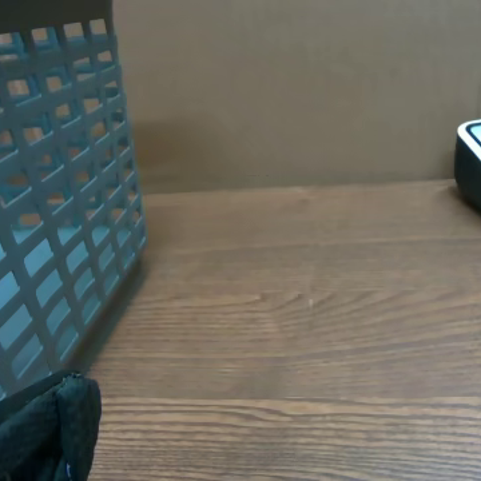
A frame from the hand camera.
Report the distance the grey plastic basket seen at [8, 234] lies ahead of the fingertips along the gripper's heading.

about 14.0 cm

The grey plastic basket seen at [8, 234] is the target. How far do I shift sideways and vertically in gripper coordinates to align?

left 15.7 cm / down 2.7 cm

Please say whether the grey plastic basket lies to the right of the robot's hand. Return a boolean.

false

